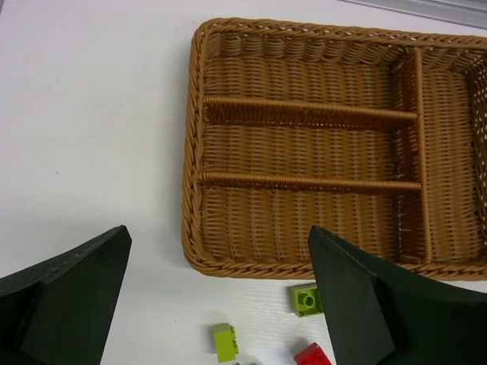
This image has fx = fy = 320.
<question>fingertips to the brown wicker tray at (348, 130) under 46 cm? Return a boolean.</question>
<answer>true</answer>
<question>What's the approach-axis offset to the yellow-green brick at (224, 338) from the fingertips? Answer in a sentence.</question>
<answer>Along the tool axis, the yellow-green brick at (224, 338) sits beyond the tool tip by 1.9 cm.</answer>
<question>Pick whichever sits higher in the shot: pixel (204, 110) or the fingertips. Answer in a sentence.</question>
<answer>In the shot, pixel (204, 110) appears higher than the fingertips.</answer>
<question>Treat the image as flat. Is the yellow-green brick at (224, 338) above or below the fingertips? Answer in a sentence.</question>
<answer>The yellow-green brick at (224, 338) appears below the fingertips in the image.</answer>
